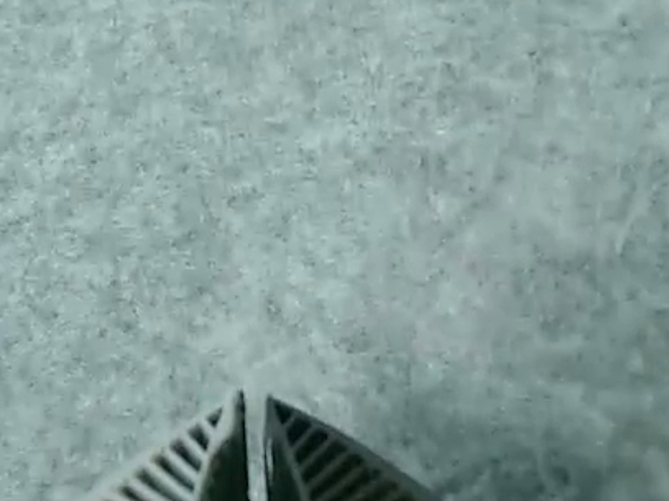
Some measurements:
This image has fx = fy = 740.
Can you tell how far point x=470, y=48 is from the camera? Answer: Roughly 22.4 cm
Tell me how far into the scene point x=656, y=170 sits, measured from the camera. Answer: Roughly 19.7 cm
Point x=597, y=82 is how far from the camera? Answer: Roughly 21.3 cm
I'm wondering how far point x=597, y=82 is from point x=81, y=219. Answer: Roughly 15.0 cm
hey which is further back, point x=17, y=473 or point x=81, y=219 Answer: Point x=81, y=219
How much distance separates the camera from point x=324, y=344? Answer: Roughly 18.4 cm
How far into the scene is point x=86, y=289, counting from the camera? Answer: Roughly 20.0 cm
